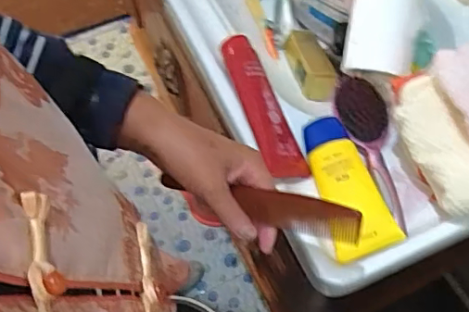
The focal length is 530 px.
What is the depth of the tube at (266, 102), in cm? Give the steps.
Opposite edges: (228, 37), (294, 180)
Actual span: about 19.0 cm
Span in pixels = sqrt((294 - 228)^2 + (180 - 37)^2) = 157 px
Distance from the camera = focal length * actual span / span in pixels = 530 * 19.0 / 157 = 64.1 cm
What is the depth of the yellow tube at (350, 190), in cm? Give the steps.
Opposite edges: (307, 123), (373, 255)
Actual span: about 16.9 cm
Span in pixels = sqrt((373 - 307)^2 + (255 - 123)^2) = 148 px
Distance from the camera = focal length * actual span / span in pixels = 530 * 16.9 / 148 = 60.5 cm
